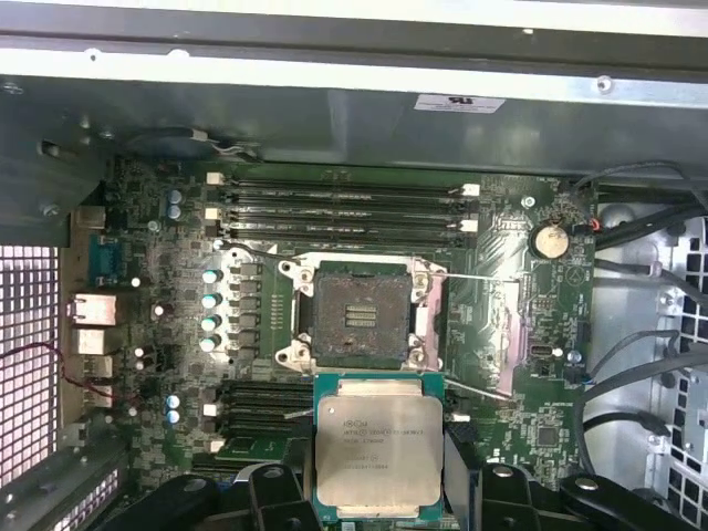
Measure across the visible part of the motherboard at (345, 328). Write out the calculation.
Physical size: about 28.8 cm
Edge pixels: (121, 324), (589, 334)
Size in pixels = sqrt((589 - 121)^2 + (334 - 324)^2) = 468 px
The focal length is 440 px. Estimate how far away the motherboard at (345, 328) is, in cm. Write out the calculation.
Distance = focal length * physical size / size in pixels = 440 * 28.8 / 468 = 27.1 cm
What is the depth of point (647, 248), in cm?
28.9
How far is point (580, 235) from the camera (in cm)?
27.1
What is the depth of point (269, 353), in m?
0.273
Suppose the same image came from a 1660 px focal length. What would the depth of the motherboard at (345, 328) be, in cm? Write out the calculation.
Distance = focal length * physical size / size in pixels = 1660 * 28.8 / 468 = 102.2 cm
